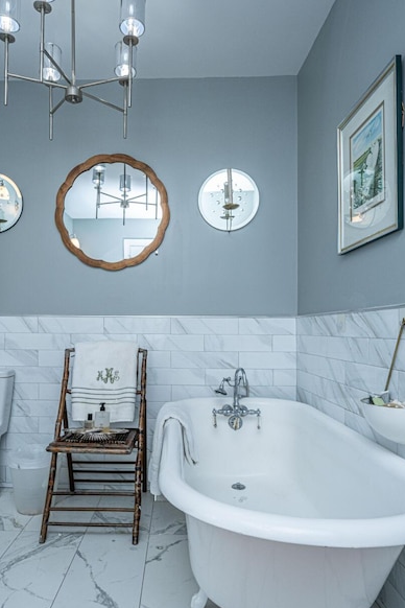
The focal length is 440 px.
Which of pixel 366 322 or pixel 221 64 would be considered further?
pixel 221 64

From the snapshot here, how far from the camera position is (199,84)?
279 centimetres

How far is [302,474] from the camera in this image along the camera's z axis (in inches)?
83.1

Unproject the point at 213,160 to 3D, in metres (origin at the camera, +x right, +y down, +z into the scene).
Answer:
(0.06, -0.86, 2.76)

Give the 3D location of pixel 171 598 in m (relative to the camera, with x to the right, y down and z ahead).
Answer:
(-0.12, 1.09, 1.57)

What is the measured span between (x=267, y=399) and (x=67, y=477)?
1320mm

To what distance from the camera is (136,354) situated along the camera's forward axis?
2474 mm

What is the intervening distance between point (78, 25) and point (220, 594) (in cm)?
252

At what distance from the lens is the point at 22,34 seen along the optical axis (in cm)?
231

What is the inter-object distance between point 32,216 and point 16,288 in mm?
452

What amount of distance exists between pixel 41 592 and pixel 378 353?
155 cm

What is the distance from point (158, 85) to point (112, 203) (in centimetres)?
76

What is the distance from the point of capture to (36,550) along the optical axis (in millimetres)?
1878

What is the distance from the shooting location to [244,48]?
2529mm

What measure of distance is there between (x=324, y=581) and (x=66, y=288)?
210cm

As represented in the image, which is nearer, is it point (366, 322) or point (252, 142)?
point (366, 322)

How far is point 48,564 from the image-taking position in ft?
5.79

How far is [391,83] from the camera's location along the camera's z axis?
161 centimetres

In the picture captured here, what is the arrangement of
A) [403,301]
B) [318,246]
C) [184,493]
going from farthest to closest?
1. [318,246]
2. [403,301]
3. [184,493]

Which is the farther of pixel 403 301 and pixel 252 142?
pixel 252 142

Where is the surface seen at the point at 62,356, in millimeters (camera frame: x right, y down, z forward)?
(-863, 328, 2635)

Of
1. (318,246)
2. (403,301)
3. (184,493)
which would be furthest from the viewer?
(318,246)

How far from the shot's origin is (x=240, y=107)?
2795 millimetres
